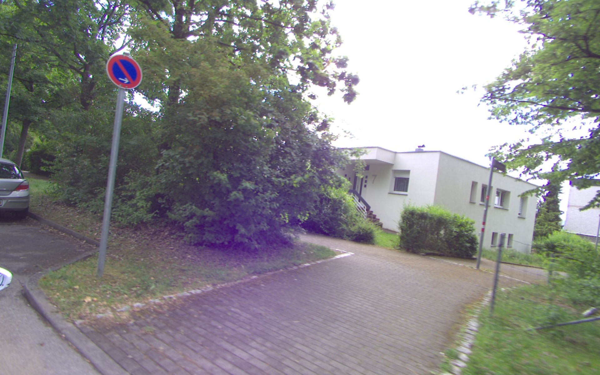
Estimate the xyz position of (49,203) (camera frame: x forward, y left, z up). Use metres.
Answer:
(9.45, 7.71, -0.24)

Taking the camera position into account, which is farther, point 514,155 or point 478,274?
point 514,155

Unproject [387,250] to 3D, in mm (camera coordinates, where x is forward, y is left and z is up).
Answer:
(9270, -2575, -1578)

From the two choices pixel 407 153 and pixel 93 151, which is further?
pixel 407 153

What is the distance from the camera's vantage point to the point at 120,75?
3.98 metres

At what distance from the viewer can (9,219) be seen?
7.52m

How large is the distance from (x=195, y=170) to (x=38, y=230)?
3.73 meters

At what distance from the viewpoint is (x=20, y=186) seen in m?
7.43

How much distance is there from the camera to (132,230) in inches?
263

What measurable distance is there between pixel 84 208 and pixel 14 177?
1.57 m

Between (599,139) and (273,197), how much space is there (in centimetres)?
870

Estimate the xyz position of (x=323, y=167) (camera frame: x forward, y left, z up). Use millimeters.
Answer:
(8630, -623, 779)

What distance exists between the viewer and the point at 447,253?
32.8ft

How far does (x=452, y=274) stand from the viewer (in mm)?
7193

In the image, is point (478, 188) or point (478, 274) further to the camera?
point (478, 188)

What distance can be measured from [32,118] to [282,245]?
53.5 ft

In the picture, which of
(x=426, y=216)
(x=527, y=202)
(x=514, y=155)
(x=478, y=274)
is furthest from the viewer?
(x=527, y=202)

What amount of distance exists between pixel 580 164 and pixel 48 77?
23807 millimetres

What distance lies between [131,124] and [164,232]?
408 cm

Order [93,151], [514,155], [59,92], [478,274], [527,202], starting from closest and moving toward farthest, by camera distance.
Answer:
[478,274] < [93,151] < [514,155] < [59,92] < [527,202]

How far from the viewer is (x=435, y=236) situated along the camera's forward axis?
394 inches

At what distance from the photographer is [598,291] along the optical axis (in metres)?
6.54

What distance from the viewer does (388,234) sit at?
44.6ft
